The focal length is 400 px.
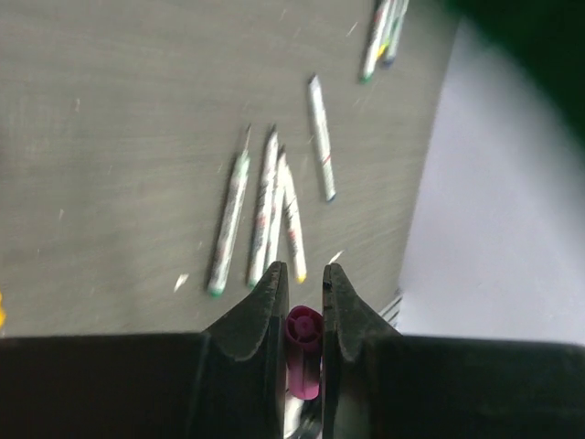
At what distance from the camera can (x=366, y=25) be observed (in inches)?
14.97

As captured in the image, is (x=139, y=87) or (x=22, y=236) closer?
(x=22, y=236)

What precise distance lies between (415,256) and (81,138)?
2.071ft

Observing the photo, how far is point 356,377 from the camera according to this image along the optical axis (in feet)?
0.149

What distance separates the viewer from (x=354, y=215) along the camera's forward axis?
0.481 meters

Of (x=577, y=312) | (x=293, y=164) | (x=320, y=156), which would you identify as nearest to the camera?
(x=293, y=164)

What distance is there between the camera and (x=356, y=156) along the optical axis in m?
0.441

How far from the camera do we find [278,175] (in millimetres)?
321

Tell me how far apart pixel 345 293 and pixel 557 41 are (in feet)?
2.070

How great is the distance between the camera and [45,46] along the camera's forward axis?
0.559 feet

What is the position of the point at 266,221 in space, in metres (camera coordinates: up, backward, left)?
(-0.002, -0.319, 0.020)

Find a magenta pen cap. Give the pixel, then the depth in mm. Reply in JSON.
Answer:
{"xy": [303, 334], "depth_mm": 113}

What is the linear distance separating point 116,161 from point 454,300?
2.110 ft

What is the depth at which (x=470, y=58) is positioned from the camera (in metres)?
0.609

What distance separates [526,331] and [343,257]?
0.385 metres

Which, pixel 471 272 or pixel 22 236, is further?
pixel 471 272

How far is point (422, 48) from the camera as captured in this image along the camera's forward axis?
0.517m

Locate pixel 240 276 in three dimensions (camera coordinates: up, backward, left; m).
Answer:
(-0.047, -0.326, 0.042)
